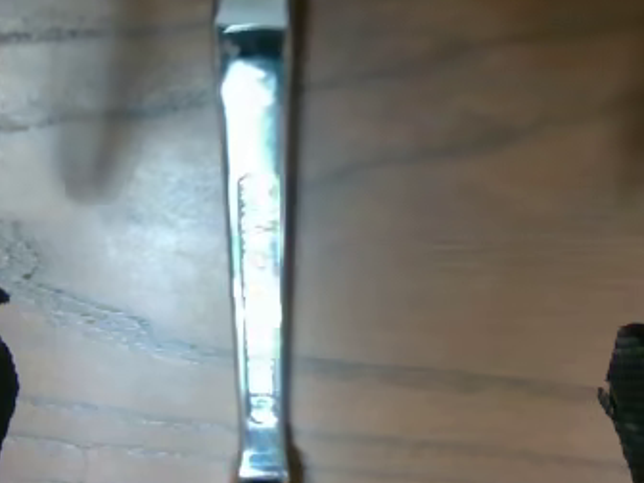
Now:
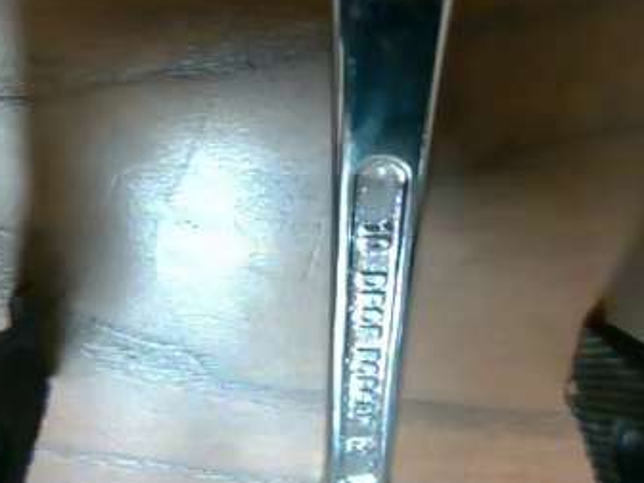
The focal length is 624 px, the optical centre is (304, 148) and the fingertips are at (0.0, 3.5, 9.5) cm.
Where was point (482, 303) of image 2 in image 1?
[348, 281]
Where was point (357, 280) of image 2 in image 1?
[247, 263]
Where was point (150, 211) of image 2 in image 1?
[104, 209]
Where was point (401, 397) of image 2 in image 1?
[296, 355]
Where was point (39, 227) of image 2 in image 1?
[22, 220]
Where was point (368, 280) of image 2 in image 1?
[256, 263]
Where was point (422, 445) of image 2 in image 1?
[318, 395]
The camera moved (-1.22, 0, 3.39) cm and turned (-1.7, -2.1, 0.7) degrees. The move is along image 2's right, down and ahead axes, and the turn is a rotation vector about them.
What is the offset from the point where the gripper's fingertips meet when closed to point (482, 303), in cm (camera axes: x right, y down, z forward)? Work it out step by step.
Same point in image 1: (348, 281)
Lens distortion: small
With the camera's turn undone = (348, 281) rotated by (1.7, 2.1, -0.7) degrees = (372, 261)
Disparity in x = 372 - 482 = -110 px
Pixels from centre = 372 - 304 = 68 px
Depth = (focal length * move right - pixels from centre * move ahead) / disparity = (624 * (-1.22) - 68 * 3.39) / (-110) = (-761.28 - 230.52) / (-110) = -991.8 / (-110) = 9.0 cm
Right of the camera = (x - centre x) * depth / focal length = (482 - 304) * 9.0 / 624 = 2.6 cm
Down from the camera = (y - centre y) * depth / focal length = (303 - 148) * 9.0 / 624 = 2.2 cm
From the fingertips = (right, down, depth) - fingertips = (2.6, 2.2, 9.0) - (0.0, 3.5, 9.5) = (2.6, -1.3, -0.5) cm
Between the fingers? maybe
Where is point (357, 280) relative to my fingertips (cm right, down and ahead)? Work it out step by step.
Same point in image 1: (247, 263)
Lens distortion: small
With the camera's turn undone = (247, 263) rotated by (1.7, 2.1, -0.7) degrees = (272, 244)
Disparity in x = 272 - 357 = -85 px
Pixels from centre = 272 - 304 = -32 px
Depth = (focal length * move right - pixels from centre * move ahead) / disparity = (624 * (-1.22) - (-32) * 3.39) / (-85) = (-761.28 - (-108.48)) / (-85) = -652.8 / (-85) = 7.7 cm
Right of the camera = (x - centre x) * depth / focal length = (357 - 304) * 7.7 / 624 = 0.7 cm
Down from the camera = (y - centre y) * depth / focal length = (280 - 148) * 7.7 / 624 = 1.6 cm
From the fingertips = (right, down, depth) - fingertips = (0.7, 1.6, 7.7) - (0.0, 3.5, 9.5) = (0.7, -1.9, -1.8) cm
Between the fingers? no
